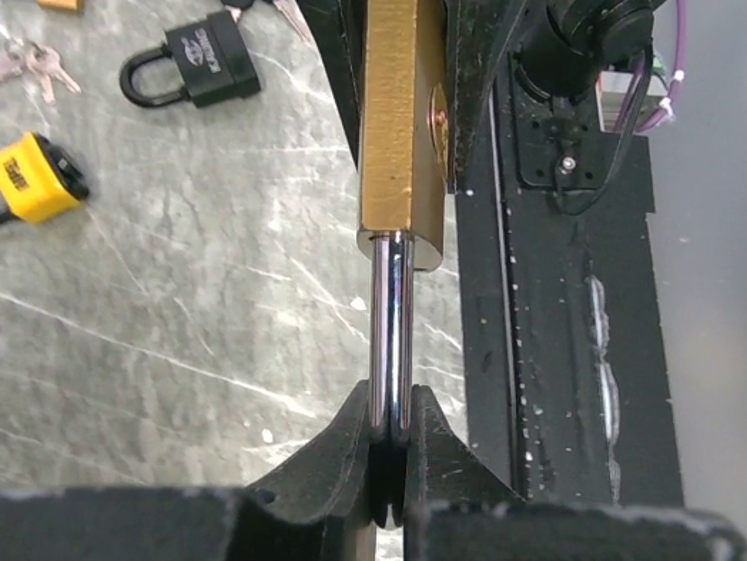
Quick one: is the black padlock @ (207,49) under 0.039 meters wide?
no
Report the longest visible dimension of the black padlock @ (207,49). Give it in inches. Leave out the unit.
3.5
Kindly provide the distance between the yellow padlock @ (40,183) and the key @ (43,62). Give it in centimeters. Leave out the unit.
10.6
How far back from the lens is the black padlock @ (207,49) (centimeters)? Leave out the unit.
37.4
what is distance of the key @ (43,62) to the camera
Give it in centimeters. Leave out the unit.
37.8
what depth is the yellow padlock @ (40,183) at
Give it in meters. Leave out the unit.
0.337
